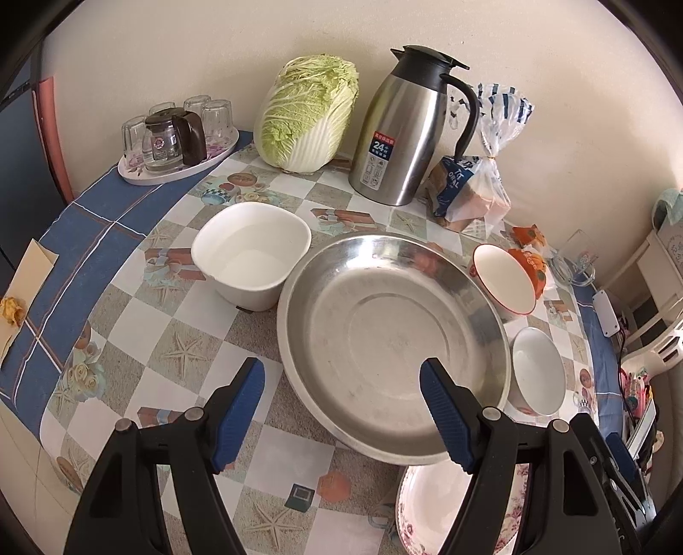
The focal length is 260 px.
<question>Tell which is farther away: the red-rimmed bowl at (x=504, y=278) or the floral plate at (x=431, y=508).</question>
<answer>red-rimmed bowl</answer>
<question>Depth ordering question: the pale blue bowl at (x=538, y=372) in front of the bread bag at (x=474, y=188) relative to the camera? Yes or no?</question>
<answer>yes</answer>
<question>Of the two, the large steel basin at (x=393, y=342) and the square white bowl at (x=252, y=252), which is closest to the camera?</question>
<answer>large steel basin</answer>
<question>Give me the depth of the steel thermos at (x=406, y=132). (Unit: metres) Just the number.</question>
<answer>0.321</answer>
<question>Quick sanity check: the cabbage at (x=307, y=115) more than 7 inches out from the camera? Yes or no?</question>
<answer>yes</answer>
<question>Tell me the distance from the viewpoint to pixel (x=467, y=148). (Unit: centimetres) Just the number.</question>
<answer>34.0</answer>
